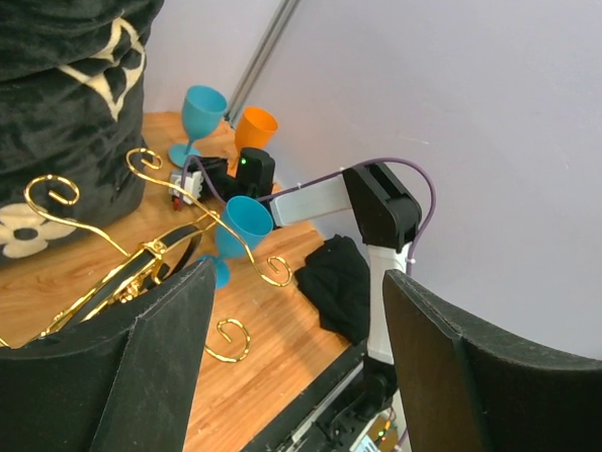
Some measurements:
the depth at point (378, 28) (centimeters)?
82.9
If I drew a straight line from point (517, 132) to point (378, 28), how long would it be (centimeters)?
35.6
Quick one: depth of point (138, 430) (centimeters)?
8.3
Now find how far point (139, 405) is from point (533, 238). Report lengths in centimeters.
82.3
